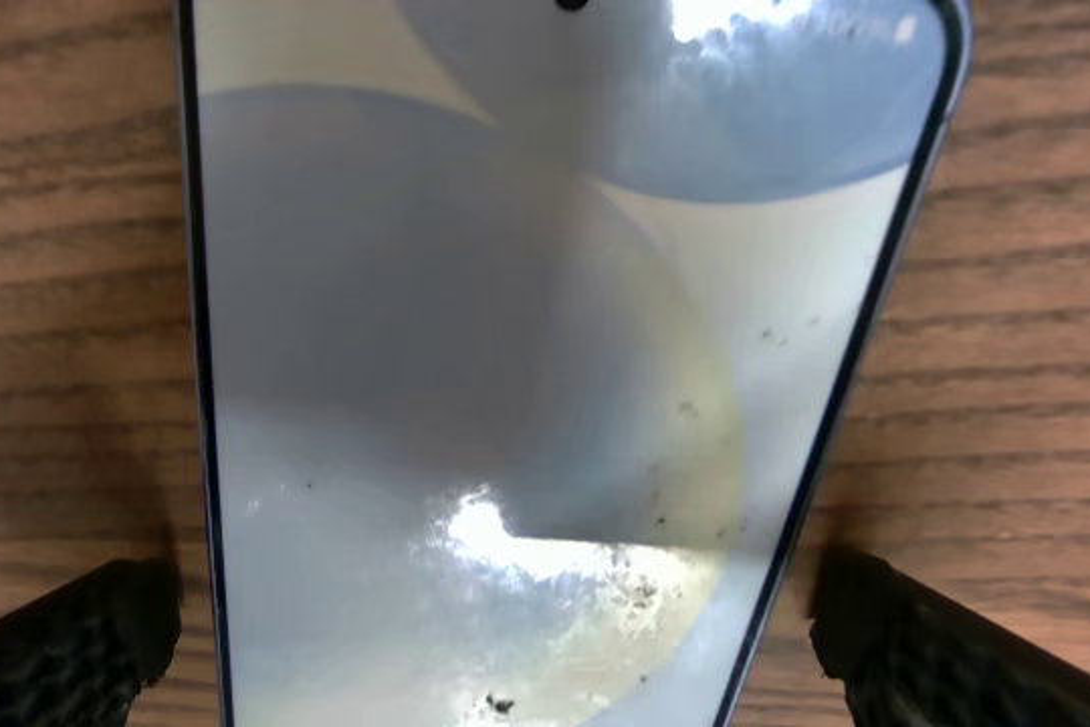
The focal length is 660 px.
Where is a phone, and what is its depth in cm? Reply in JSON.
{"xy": [556, 204], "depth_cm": 7.4}
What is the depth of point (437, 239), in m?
0.076
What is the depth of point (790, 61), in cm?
6.9
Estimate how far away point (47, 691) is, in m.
0.072
